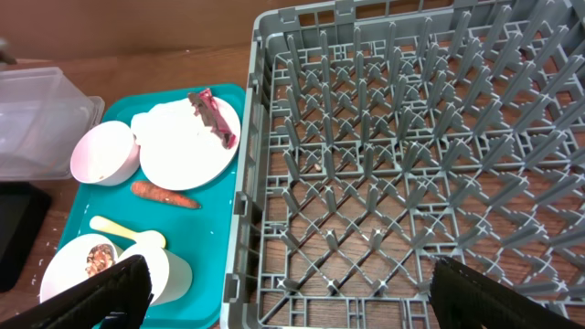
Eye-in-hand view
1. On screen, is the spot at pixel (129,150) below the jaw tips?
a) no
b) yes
a)
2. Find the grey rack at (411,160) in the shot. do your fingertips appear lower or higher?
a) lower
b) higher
a)
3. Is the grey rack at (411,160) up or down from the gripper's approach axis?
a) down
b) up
a)
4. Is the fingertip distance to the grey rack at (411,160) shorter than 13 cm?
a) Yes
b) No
b)
